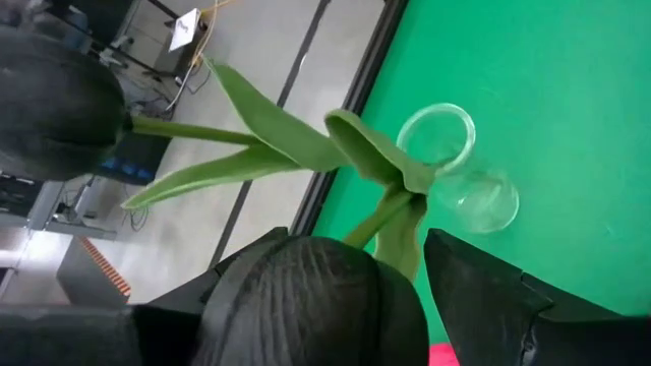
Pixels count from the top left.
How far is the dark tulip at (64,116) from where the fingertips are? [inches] 3.4 inches
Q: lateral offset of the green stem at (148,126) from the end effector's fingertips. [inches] left: 2.6 inches
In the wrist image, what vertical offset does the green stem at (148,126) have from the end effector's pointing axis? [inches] up: 1.5 inches
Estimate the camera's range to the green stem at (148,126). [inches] 4.0 inches
